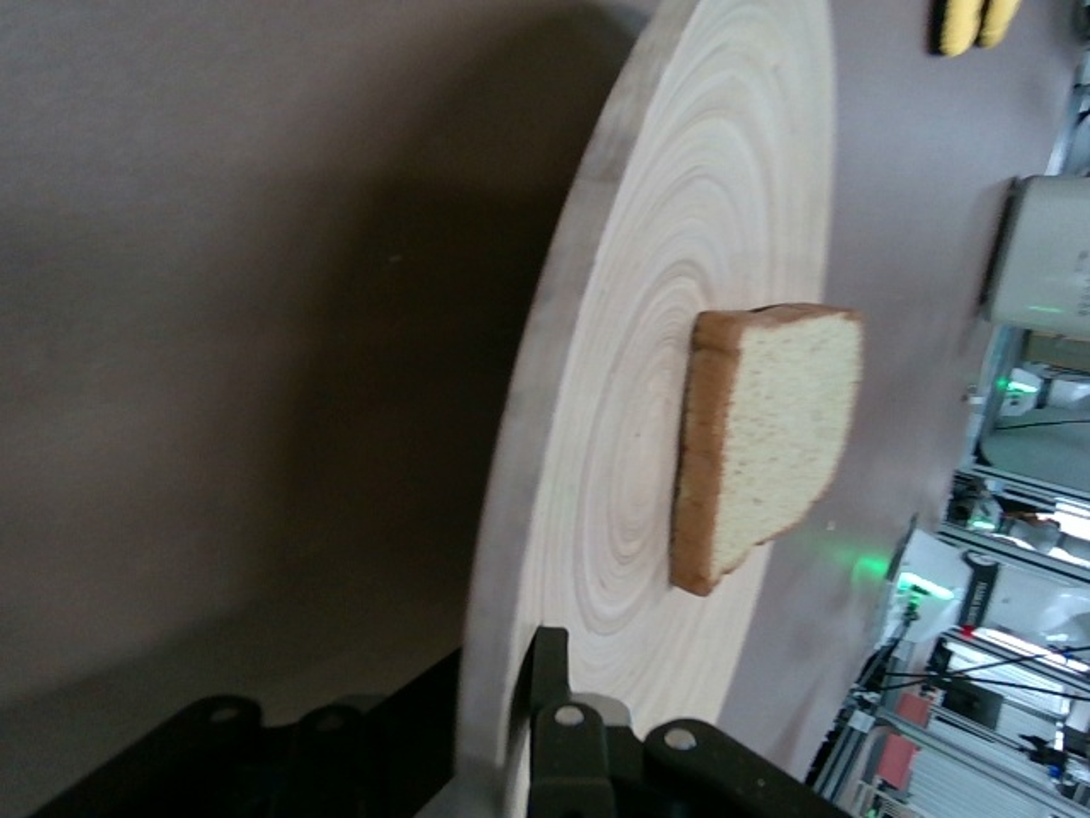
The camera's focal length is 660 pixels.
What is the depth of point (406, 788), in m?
0.090
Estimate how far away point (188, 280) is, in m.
0.120
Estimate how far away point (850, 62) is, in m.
0.363
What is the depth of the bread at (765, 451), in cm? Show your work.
Actual size ≈ 9.5 cm
Edges: (755, 543), (782, 306)
Size in the image = √((782 − 755)² + (543 − 306)²) = 239 px
Depth = focal length × actual size ÷ size in the image = 660 × 9.5 ÷ 239 = 26.2 cm
